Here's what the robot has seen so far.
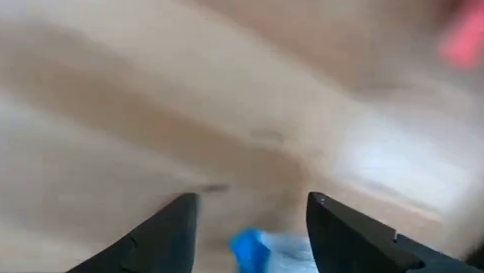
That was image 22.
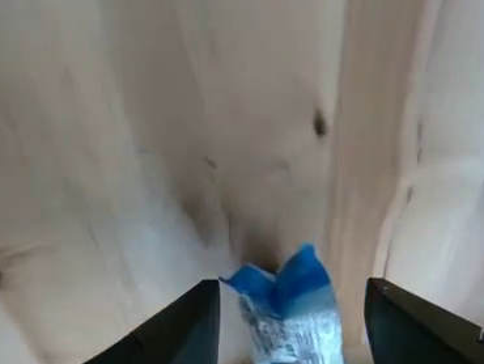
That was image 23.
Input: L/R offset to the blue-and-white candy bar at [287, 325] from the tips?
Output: 0.1 inches to the left
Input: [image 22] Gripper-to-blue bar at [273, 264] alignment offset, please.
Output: 0.3 inches to the right / 1.2 inches down
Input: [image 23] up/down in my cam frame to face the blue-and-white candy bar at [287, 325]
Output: Down
